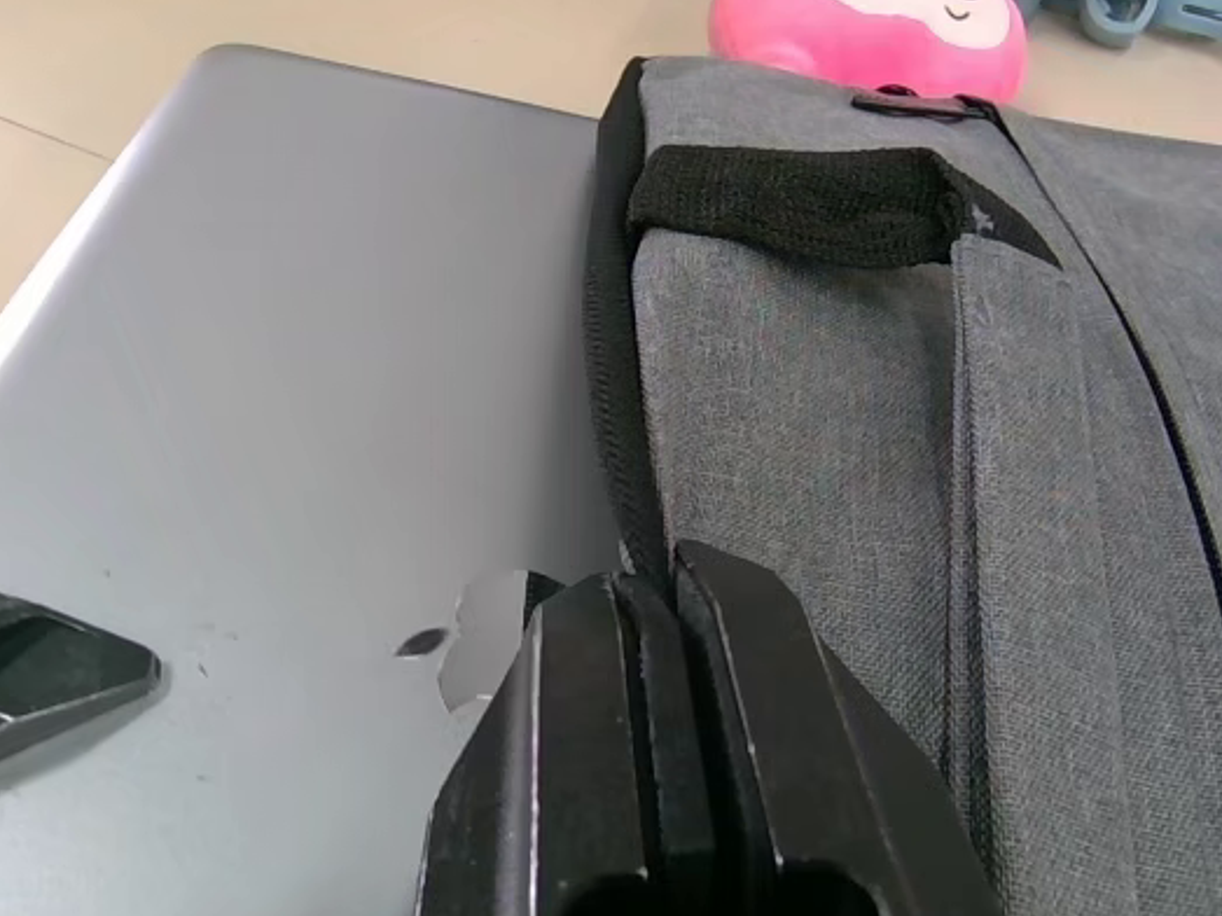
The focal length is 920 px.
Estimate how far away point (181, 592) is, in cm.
13.1
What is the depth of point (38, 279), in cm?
17.5
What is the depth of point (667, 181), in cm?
14.7
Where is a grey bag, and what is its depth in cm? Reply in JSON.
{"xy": [896, 258], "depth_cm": 13.7}
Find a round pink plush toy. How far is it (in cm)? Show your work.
Pixel: (938, 31)
Edge pixels: (711, 33), (1024, 33)
Size in pixels = 1024 - 711 = 313 px
True size ~ 9.6 cm
Distance from the camera = focal length * true size / size in pixels = 920 * 9.6 / 313 = 28.2 cm
